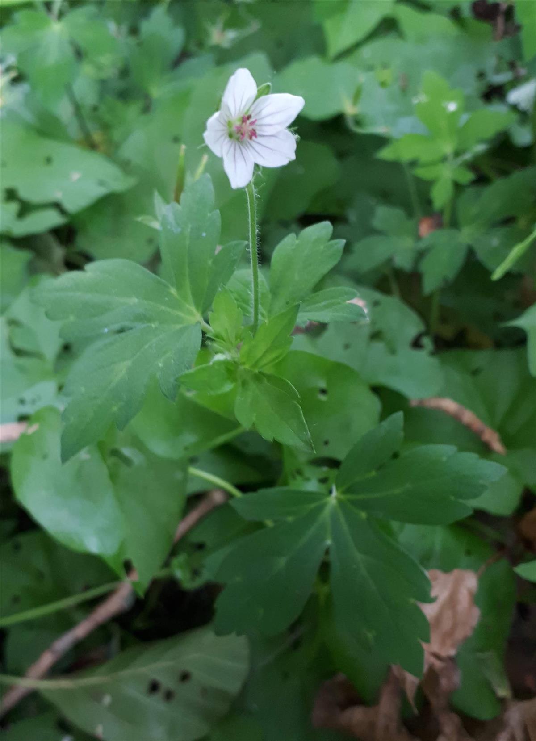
Where along the depth axis is the surface at <88, 462>, counting from the camera?
In this image, the depth of the surface at <88, 462> is roughly 0.178 meters.
Give the depth of the slender green stem seen at <253, 252> relative to the camera.
From the lens, the slender green stem seen at <253, 252> is about 0.141 meters away.
Along the optical axis, what's the offset from the white flower seen at <252, 128> to the leaf with holes seen at <67, 488>?
Taking the white flower seen at <252, 128> as the reference, the leaf with holes seen at <67, 488> is farther away by 0.042 meters.
Does the large green leaf seen at <348, 544> appear closer to the camera than the palmately lobed leaf seen at <122, 352> in this picture?
nope
What's the straight distance from the large green leaf seen at <348, 544> over to the leaf with holes seen at <67, 488>?
Measured point to point, the large green leaf seen at <348, 544> and the leaf with holes seen at <67, 488> are 0.076 meters apart.
I'm trying to tell which is farther from the camera, the surface at <481, 56> or the surface at <257, 565>.
Between the surface at <481, 56> and the surface at <257, 565>, the object deeper in the scene is the surface at <481, 56>.
